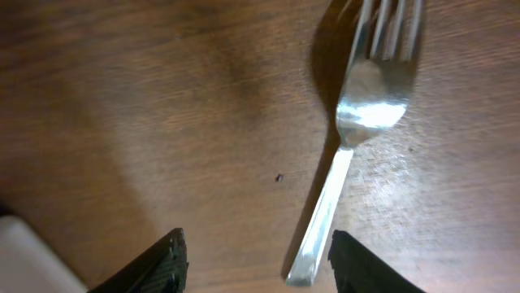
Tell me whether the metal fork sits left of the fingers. no
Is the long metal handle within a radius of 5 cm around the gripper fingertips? no
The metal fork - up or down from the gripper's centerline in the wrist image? Up, toward the metal fork.
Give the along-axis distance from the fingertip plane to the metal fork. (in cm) 3.5 cm in the pointing direction.
